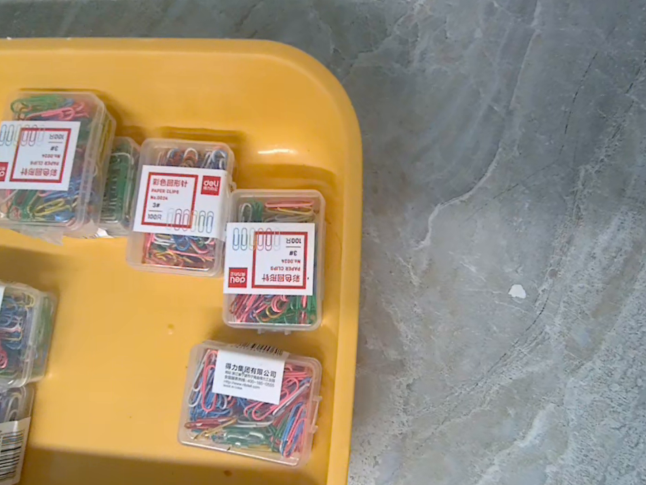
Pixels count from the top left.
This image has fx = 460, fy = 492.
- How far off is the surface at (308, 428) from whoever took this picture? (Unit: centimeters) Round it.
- Maybe 23 cm.
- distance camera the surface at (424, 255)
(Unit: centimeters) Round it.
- Somewhere near 26 cm.
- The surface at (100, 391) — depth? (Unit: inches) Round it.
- Maybe 10 in.
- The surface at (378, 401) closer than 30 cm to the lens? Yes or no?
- yes
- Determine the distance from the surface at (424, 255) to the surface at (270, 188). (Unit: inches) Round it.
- Looks like 4 in.
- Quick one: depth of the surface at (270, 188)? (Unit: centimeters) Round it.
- Roughly 27 cm.
